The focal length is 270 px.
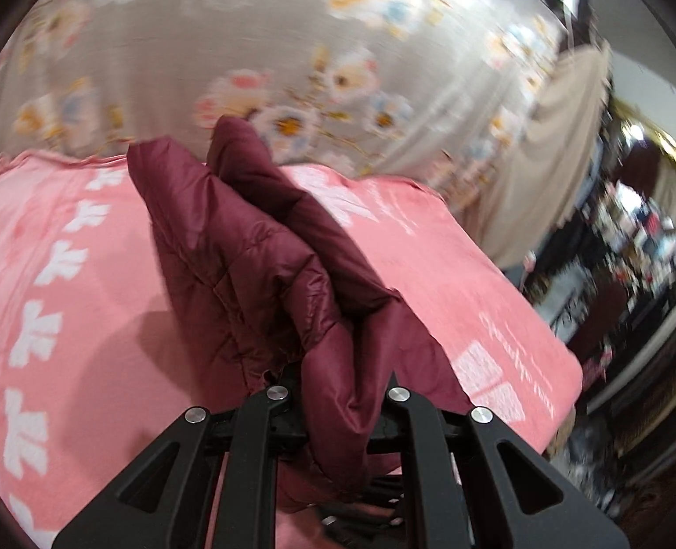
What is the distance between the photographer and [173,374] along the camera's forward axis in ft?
0.830

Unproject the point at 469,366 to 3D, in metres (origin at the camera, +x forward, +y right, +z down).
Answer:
(0.418, 0.231, 0.163)

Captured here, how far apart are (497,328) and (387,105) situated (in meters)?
0.689

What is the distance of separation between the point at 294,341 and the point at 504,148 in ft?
3.495

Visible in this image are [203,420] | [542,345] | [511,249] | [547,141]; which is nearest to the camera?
[203,420]

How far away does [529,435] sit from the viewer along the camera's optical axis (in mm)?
318

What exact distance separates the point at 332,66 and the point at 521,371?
0.838 m

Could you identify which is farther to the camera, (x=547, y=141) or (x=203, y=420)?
(x=547, y=141)

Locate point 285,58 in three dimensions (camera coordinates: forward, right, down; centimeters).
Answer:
(47.4, -12.3, -50.5)

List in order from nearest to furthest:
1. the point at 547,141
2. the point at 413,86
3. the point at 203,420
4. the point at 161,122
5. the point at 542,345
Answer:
the point at 203,420 < the point at 161,122 < the point at 542,345 < the point at 413,86 < the point at 547,141

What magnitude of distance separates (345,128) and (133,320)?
0.730 metres

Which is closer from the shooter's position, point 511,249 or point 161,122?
point 161,122

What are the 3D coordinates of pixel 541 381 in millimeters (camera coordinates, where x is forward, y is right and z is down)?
(431, 444, 236)

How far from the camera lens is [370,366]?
0.081 m

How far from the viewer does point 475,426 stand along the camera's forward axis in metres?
0.058

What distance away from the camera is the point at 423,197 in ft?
3.038

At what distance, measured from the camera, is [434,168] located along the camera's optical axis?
3.080 ft

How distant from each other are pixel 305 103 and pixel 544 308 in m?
2.698

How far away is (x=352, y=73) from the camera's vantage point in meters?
0.576

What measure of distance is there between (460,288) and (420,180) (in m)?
0.530

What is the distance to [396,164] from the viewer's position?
879 millimetres

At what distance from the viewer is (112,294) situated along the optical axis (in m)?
0.290
